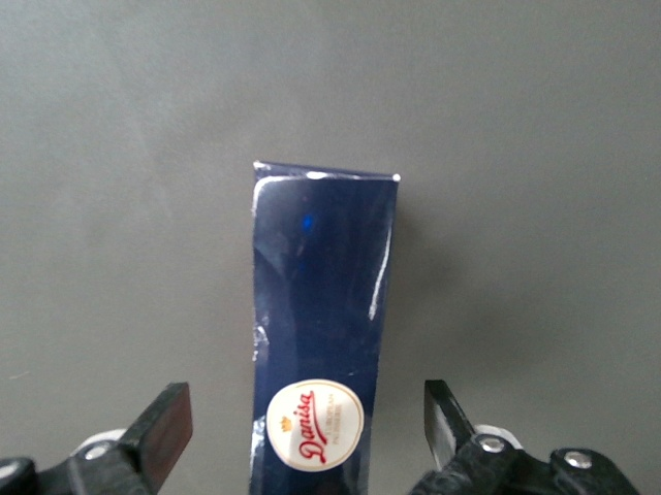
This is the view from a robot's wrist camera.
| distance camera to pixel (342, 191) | 11.2 cm. |
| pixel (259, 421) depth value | 12.2 cm. |
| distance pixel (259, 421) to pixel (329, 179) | 7.6 cm. |
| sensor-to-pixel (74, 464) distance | 9.9 cm. |
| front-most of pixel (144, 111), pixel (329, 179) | Pixel (329, 179). |
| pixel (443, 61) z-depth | 21.4 cm. |
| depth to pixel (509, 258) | 23.3 cm. |
